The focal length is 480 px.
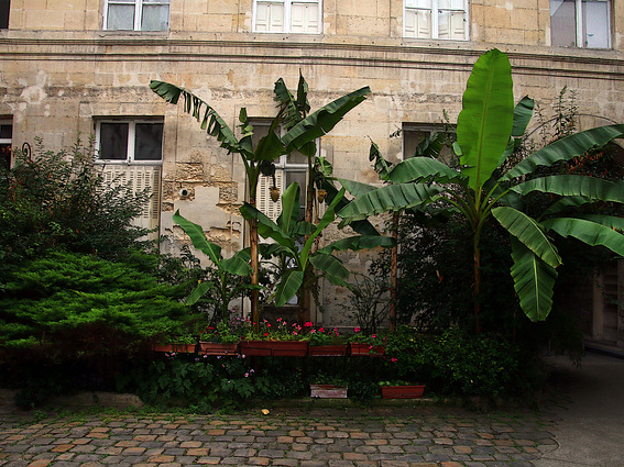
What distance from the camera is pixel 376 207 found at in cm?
621

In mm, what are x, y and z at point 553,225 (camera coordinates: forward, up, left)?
(6051, 96, -3002)

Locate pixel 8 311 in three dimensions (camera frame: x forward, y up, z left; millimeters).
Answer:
(5894, -975, 3790)

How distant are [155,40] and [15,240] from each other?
4905mm

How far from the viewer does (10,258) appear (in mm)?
6187

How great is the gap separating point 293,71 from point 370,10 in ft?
6.53

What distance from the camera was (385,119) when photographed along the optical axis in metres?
9.42

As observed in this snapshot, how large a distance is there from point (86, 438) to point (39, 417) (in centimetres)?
107

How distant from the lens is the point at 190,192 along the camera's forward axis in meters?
9.21

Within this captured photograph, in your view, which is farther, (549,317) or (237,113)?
(237,113)

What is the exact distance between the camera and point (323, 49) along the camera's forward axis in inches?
370

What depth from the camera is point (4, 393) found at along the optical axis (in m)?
6.20

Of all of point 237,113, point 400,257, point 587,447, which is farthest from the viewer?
point 237,113

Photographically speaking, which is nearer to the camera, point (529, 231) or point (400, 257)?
point (529, 231)

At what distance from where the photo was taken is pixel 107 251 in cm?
708

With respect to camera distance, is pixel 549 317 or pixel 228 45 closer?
pixel 549 317

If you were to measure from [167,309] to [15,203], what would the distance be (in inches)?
102

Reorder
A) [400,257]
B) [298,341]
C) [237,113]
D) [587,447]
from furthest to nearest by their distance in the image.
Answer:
[237,113]
[400,257]
[298,341]
[587,447]

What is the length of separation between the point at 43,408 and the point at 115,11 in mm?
7681

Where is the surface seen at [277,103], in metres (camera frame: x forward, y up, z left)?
(9.24, 2.51, 0.66)

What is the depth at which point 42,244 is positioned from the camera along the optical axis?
6.56 metres

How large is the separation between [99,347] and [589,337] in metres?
10.6

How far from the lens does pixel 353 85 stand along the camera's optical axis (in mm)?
9421
